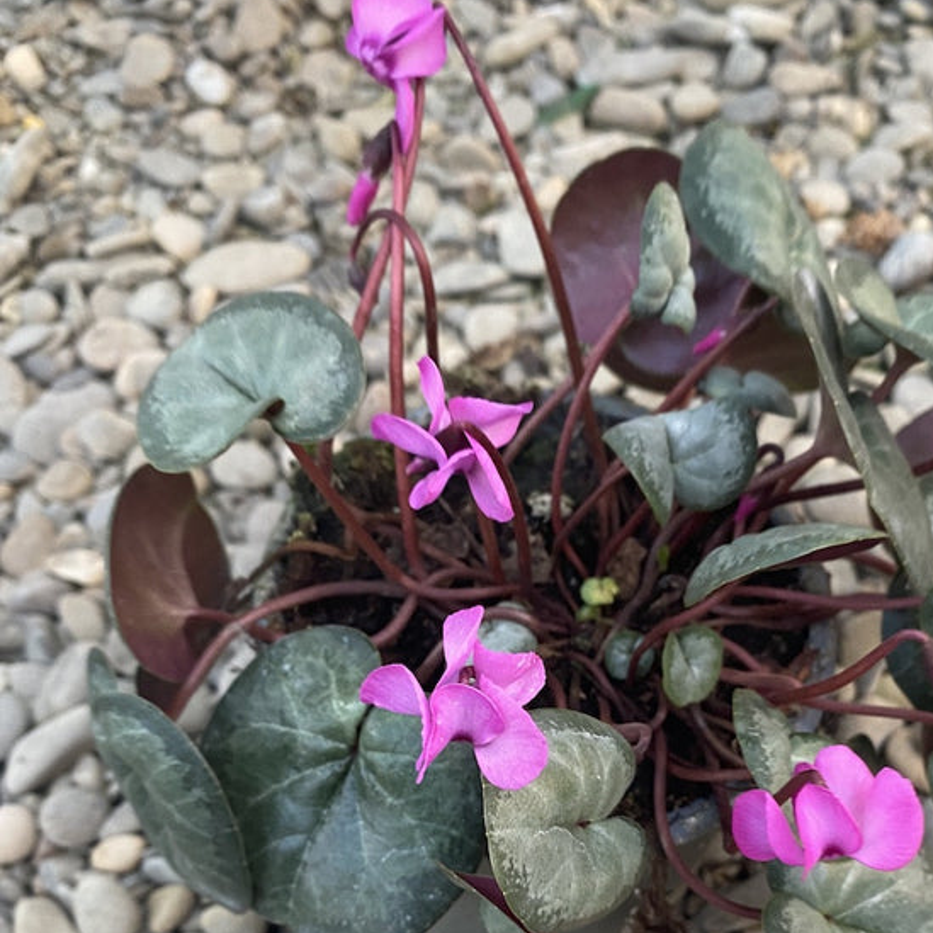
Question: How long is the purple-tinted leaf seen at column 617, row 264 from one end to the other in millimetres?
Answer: 55 mm

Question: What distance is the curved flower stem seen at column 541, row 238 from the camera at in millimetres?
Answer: 298 mm

